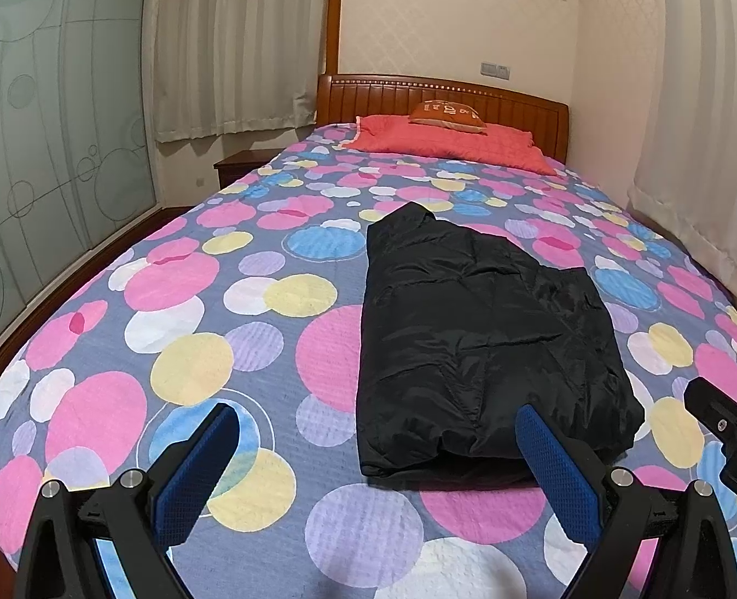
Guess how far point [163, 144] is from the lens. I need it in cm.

Around 192.9 centimetres

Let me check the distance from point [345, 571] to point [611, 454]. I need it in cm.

Around 25.9 centimetres

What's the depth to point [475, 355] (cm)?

Around 23.8 centimetres

